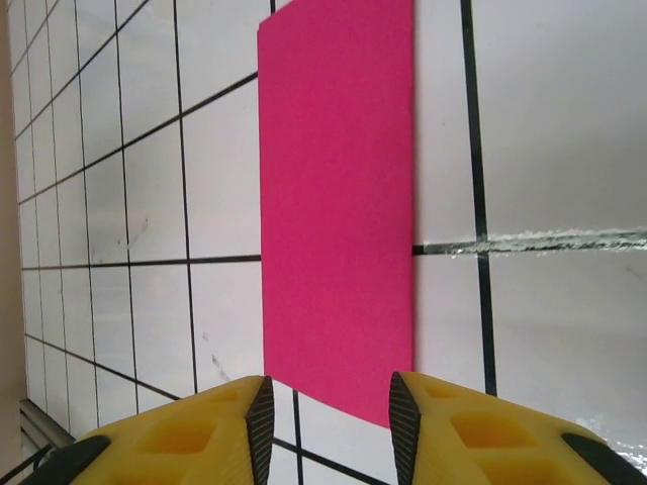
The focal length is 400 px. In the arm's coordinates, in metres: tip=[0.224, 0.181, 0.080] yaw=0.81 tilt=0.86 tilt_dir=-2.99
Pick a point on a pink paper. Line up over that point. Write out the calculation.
Pink paper: at (336, 58)
Spot straight below the gripper: (463, 341)
Offset right in the picture ≈ -0.054 m
Offset up in the picture ≈ 0.122 m
Picture right, in the arm's axes = (cos(yaw), sin(yaw)) = (cos(0.81), sin(0.81)) = (0.689, 0.724)
Picture up, in the arm's axes = (-sin(yaw), cos(yaw)) = (-0.724, 0.689)
Move = offset right × picture right + offset up × picture up = -0.054 × (0.689, 0.724) + 0.122 × (-0.724, 0.689) = (-0.126, 0.045) m
New position = tip + move = (0.224, 0.181) + (-0.126, 0.045) = (0.098, 0.226) m
Length of the move = √((-0.126)² + 0.045²) = 0.134 m
Lined up before the move (within 0.02 m)? 0.134 ≥ 0.02, so no
